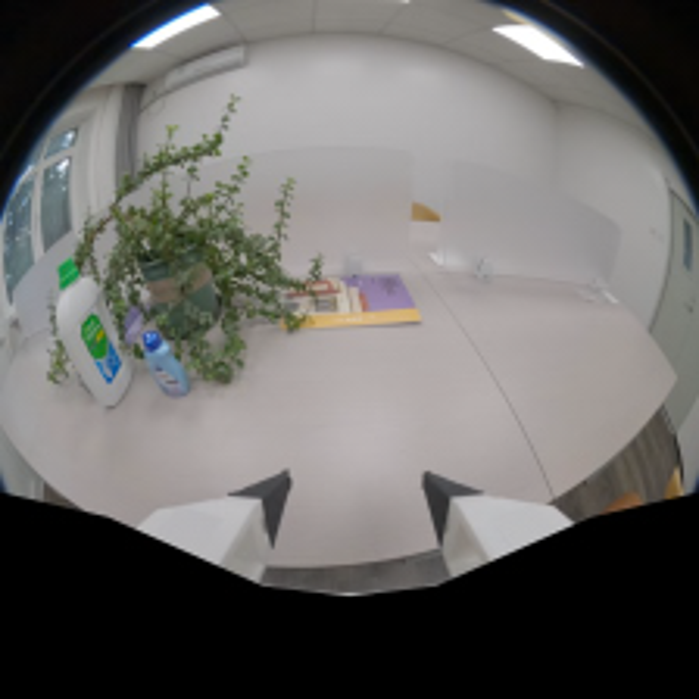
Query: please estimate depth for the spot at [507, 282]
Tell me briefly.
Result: Close to 65.7 centimetres.
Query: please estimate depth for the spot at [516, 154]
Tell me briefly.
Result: Close to 129.1 centimetres.
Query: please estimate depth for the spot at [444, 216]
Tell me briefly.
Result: Close to 58.5 centimetres.
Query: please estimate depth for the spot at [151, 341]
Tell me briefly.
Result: Close to 29.1 centimetres.
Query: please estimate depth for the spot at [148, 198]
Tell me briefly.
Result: Close to 43.9 centimetres.
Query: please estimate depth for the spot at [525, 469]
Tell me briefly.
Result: Close to 26.5 centimetres.
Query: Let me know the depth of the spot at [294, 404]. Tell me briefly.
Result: Maybe 35.5 centimetres.
